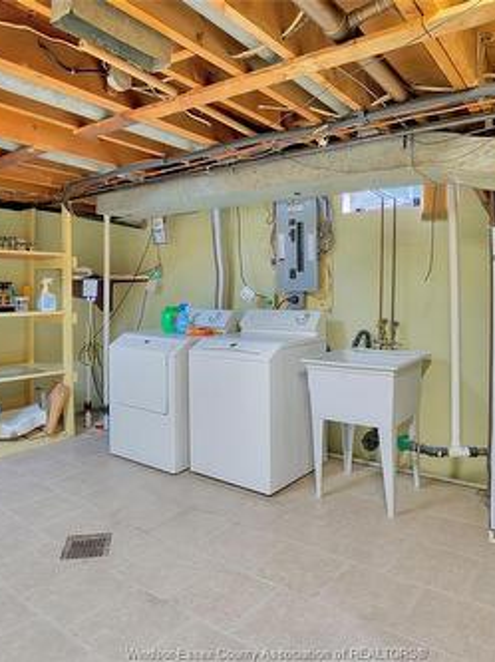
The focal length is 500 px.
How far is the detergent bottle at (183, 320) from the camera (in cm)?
428.3
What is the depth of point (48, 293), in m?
4.535
